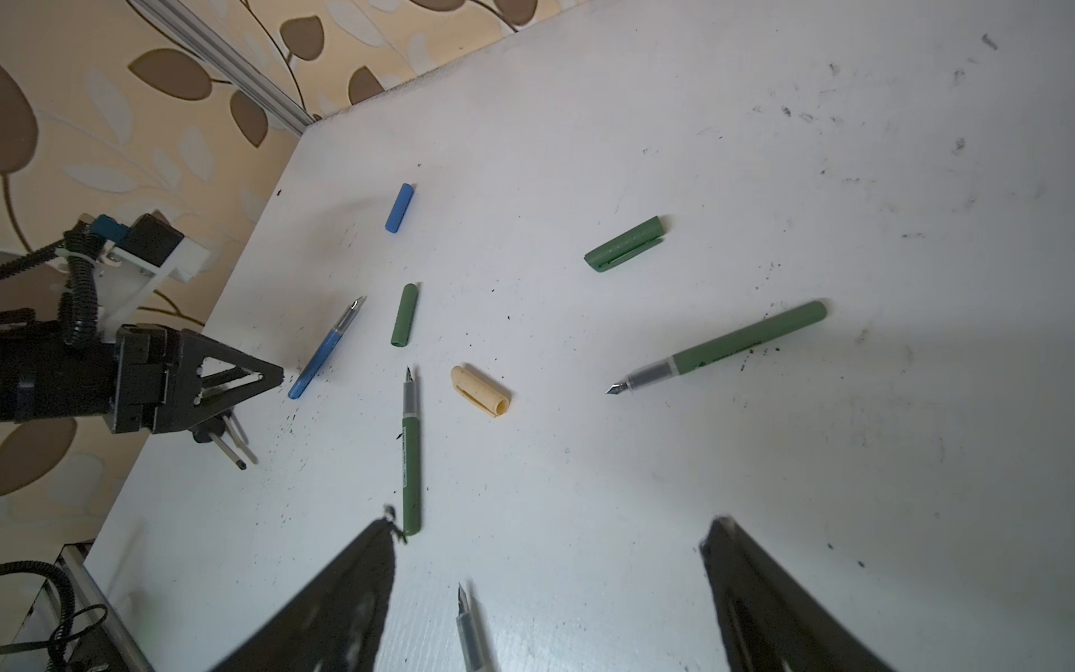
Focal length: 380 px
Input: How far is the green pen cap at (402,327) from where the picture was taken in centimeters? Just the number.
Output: 34.8
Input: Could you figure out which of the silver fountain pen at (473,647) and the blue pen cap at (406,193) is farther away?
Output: blue pen cap
